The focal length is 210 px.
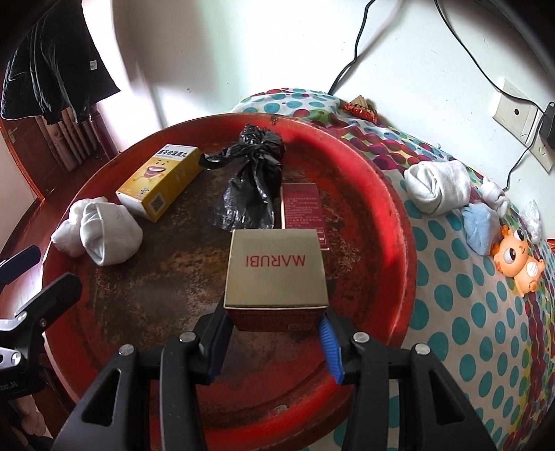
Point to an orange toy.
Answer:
[517,257]

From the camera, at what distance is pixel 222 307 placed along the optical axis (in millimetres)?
95

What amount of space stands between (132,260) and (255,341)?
0.413 ft

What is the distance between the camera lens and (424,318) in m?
0.124

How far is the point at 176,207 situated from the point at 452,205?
10.89 inches

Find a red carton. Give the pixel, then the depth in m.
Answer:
[302, 208], 0.146 m

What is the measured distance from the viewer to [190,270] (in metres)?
0.153

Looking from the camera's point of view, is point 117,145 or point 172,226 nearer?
point 172,226

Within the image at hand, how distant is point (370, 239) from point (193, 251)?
143 mm

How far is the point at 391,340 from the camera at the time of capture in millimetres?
85

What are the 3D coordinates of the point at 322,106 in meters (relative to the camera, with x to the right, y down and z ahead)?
(0.076, -0.210, 0.282)

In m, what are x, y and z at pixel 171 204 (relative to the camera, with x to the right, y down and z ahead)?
(-0.103, -0.035, 0.194)

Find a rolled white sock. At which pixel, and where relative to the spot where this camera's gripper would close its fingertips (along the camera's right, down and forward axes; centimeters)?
[437,187], offset (15.3, -8.5, 2.3)

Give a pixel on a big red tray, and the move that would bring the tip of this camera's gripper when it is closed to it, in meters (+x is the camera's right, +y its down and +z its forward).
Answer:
(399, 222), offset (0.085, -0.048, -0.002)

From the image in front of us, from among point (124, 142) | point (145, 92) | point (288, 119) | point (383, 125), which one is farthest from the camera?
point (124, 142)

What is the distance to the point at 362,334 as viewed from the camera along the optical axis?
2.96 inches

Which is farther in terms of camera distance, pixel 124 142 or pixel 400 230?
pixel 124 142

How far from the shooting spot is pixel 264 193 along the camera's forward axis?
158mm

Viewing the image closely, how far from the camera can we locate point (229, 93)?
1.478ft

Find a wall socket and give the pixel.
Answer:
(517,115)

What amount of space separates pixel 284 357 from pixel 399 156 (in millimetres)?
281

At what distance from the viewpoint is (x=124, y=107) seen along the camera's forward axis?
788 mm

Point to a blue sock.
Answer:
(480,226)
